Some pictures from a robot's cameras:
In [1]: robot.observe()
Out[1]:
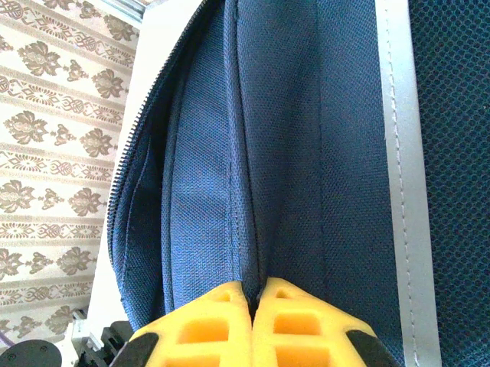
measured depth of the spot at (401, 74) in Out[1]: 4 inches
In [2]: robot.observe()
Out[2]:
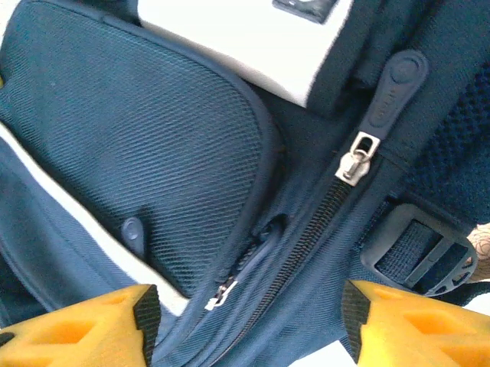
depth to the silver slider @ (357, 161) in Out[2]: 4 inches
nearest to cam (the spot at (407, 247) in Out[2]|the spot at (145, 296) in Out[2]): the spot at (145, 296) in Out[2]
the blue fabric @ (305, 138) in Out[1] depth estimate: 5 inches
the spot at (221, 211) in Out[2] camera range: 5 inches
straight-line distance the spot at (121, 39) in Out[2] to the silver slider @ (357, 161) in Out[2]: 5 inches
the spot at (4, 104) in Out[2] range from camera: 8 inches
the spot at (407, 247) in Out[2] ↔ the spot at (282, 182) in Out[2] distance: 2 inches
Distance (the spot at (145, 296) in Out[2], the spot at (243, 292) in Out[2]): 2 inches
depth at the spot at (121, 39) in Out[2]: 6 inches
